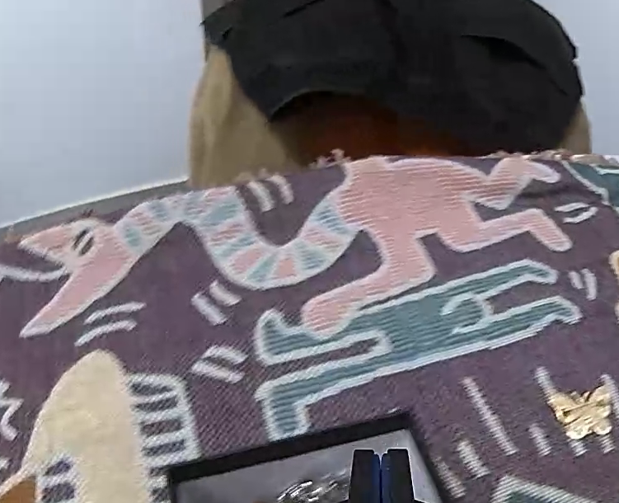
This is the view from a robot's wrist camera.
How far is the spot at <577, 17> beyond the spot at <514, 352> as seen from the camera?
Around 81.1 centimetres
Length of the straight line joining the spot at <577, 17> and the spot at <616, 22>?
Around 14.3 centimetres
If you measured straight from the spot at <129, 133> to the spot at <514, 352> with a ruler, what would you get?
Around 154.0 centimetres
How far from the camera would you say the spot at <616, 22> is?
Around 97.5 centimetres
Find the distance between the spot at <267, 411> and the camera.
Around 26.5 centimetres
